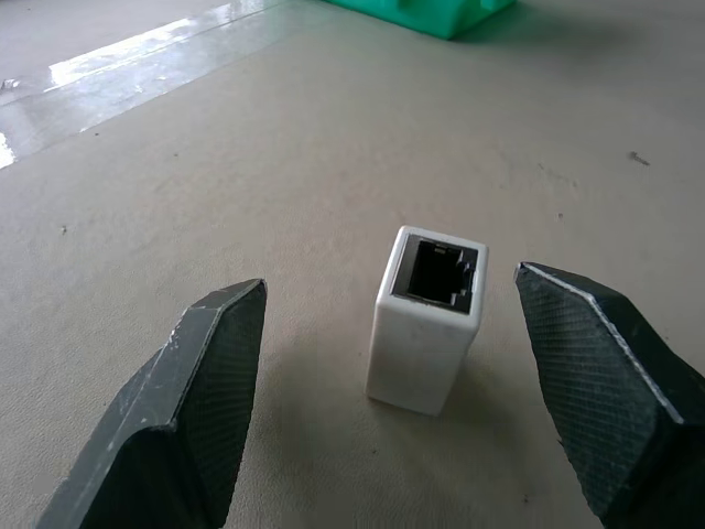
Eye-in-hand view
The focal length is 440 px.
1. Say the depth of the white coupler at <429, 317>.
3.0 in.
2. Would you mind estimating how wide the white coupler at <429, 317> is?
0.7 in.
